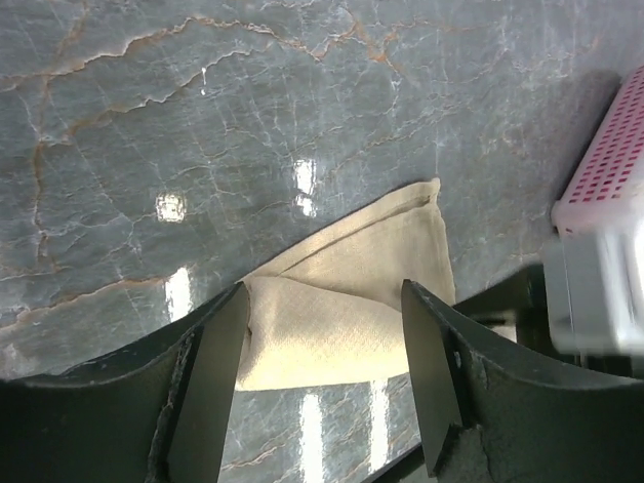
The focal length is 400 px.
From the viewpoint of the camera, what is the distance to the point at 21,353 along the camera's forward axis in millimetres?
153

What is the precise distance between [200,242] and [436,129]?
19.0 centimetres

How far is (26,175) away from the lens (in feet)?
0.480

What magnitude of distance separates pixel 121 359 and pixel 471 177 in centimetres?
30.6

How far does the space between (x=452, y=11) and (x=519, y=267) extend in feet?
0.827

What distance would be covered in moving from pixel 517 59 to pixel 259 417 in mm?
352

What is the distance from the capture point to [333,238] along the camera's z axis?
0.243 metres

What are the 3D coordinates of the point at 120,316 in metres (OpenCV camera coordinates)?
(-0.087, 0.032, 0.174)

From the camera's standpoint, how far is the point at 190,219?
0.187 meters

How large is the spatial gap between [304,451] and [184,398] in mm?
200

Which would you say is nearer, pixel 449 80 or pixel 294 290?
pixel 294 290

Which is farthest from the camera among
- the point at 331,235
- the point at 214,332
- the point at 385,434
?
the point at 385,434

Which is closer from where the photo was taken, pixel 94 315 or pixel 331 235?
pixel 94 315

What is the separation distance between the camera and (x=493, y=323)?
9.24 inches

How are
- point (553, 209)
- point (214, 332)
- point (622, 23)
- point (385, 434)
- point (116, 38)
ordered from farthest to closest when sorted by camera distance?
point (622, 23) > point (553, 209) > point (385, 434) > point (116, 38) > point (214, 332)

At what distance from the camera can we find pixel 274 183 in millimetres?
212

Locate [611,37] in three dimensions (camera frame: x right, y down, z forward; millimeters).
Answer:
(350, -247, 476)

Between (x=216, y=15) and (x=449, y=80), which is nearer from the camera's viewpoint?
(x=216, y=15)

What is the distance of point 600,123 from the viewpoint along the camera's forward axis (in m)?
0.493

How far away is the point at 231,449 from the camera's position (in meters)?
0.220

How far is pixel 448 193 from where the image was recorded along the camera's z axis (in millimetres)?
311

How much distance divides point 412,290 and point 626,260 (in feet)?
0.237

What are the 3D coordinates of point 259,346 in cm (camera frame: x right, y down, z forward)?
(-2.8, 4.7, 18.2)
